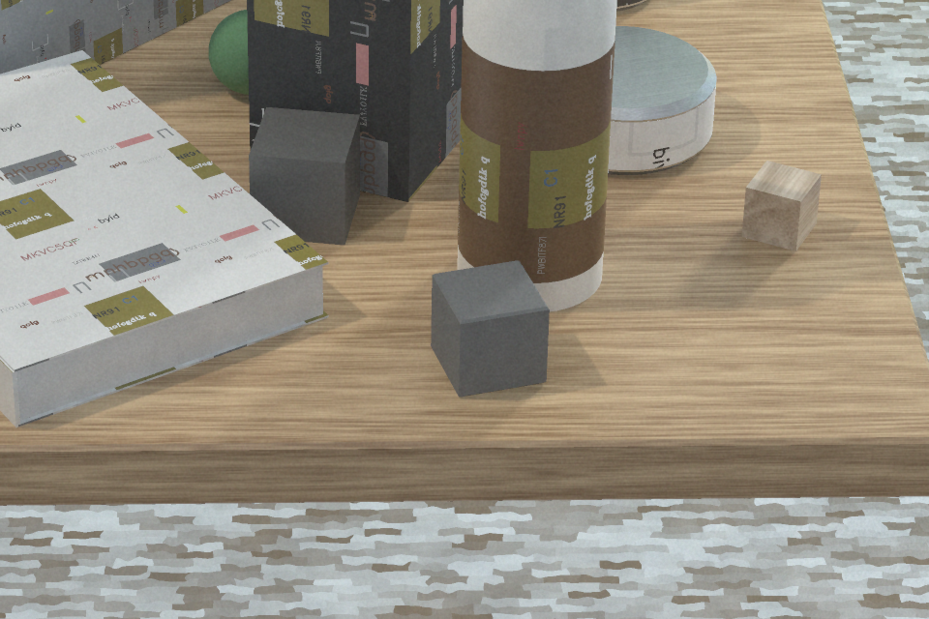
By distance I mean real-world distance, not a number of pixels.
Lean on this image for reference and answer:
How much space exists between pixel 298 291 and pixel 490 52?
13.1cm

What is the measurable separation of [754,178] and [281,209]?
0.207m

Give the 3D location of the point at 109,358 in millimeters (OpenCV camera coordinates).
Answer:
(-143, 20, 1230)

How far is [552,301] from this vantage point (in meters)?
1.291

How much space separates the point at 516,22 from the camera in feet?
3.996

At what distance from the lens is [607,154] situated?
4.184ft

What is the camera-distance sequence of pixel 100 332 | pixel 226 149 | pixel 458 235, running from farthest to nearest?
pixel 226 149 → pixel 458 235 → pixel 100 332

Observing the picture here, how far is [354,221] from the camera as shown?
4.428ft

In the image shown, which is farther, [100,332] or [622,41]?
[622,41]

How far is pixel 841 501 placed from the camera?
8.901ft

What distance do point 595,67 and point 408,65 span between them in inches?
4.59

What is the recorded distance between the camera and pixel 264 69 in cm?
135.6

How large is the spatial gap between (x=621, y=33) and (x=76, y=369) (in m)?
0.341

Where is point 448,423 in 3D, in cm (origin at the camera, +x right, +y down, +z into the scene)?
(-0.6, 4.6, 122.5)

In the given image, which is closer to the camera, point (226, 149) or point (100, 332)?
point (100, 332)

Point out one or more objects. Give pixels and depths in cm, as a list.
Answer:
- block [781,205]: 132.8 cm

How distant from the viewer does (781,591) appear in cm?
260.6

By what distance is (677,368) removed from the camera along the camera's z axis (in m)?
1.260
